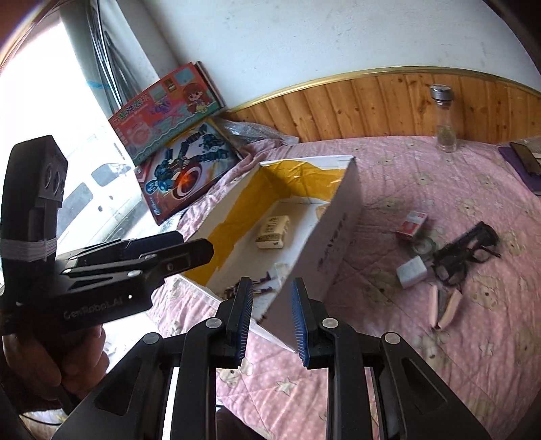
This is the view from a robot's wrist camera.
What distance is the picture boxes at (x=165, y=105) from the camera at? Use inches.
roughly 28.4 in
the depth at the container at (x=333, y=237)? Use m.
roughly 0.273 m
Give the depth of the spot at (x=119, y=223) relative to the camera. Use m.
roughly 3.630 m
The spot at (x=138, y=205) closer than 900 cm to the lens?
yes
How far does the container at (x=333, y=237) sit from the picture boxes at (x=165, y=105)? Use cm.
roughly 90.7 cm
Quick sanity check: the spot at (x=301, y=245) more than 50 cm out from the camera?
no
